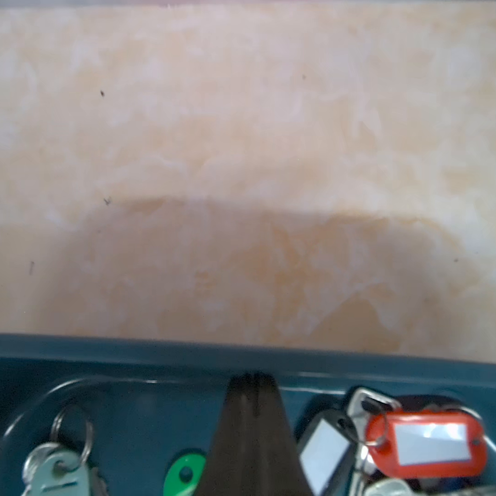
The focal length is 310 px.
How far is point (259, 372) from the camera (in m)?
0.09
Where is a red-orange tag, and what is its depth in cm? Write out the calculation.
Pixel: (436, 445)
Edges: (381, 445), (486, 445)
Size in the image = 486 − 381 = 105 px
Actual size ≈ 4.4 cm
Depth = focal length × actual size / size in the image = 310 × 4.4 / 105 = 13.0 cm
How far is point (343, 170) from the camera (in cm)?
17.7
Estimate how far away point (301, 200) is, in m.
0.17
